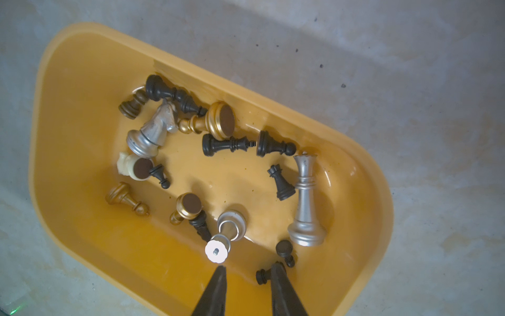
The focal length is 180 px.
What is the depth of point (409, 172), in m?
0.143
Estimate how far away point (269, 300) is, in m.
0.170
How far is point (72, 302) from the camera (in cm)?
26.3
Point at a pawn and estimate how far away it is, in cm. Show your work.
Location: (269, 145)
Opposite edges: (257, 142), (296, 150)
Size in pixels = √((296 - 257)² + (150 - 142)²) = 40 px
Actual size ≈ 3.2 cm
Distance = focal length × actual size / size in pixels = 180 × 3.2 / 40 = 14.4 cm
